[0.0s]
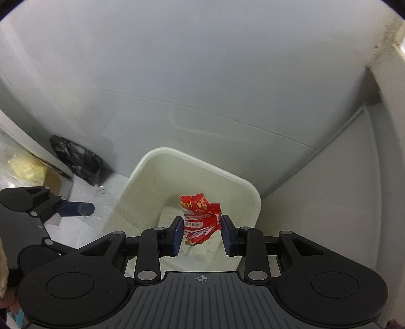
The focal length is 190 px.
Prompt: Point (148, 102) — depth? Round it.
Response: 21 centimetres

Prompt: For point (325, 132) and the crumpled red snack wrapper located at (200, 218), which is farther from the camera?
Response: Point (325, 132)

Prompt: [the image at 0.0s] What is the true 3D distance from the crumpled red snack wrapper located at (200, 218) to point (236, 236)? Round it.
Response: 4 centimetres

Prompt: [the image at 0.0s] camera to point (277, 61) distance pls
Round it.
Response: 12 centimetres

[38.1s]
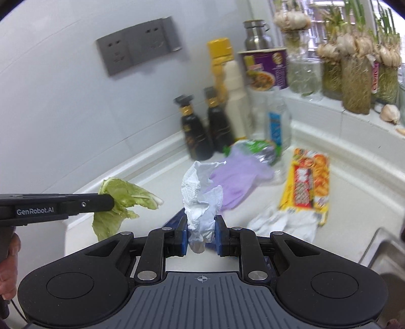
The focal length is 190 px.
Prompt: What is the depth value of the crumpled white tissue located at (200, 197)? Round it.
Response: 13 centimetres

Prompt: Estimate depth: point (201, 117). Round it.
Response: 46 centimetres

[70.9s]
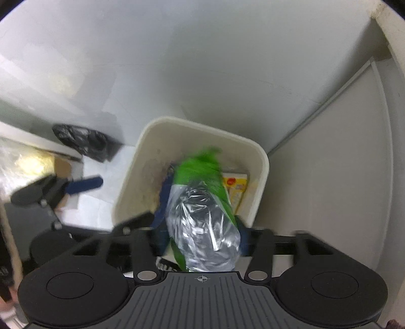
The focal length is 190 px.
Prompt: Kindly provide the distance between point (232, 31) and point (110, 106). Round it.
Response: 26 centimetres

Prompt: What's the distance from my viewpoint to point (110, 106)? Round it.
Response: 29 centimetres

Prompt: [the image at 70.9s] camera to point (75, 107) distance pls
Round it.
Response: 31 centimetres

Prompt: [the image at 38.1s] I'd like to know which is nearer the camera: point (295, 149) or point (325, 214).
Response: Point (325, 214)

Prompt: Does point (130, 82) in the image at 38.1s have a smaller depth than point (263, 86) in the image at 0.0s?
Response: No

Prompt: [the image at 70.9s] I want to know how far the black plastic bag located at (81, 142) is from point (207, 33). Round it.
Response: 68 centimetres

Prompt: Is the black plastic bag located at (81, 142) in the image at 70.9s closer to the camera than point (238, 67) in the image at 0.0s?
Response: No

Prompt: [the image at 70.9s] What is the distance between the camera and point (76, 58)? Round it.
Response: 16 centimetres

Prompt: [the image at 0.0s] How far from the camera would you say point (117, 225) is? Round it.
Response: 27 centimetres

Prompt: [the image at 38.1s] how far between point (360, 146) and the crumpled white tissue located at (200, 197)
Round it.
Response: 31 centimetres

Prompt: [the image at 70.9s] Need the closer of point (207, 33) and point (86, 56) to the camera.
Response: Point (207, 33)

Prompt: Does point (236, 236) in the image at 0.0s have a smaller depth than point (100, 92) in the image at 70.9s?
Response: Yes

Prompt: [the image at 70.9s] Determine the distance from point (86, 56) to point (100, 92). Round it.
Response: 9 centimetres

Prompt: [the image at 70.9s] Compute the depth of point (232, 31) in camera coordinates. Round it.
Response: 11 centimetres

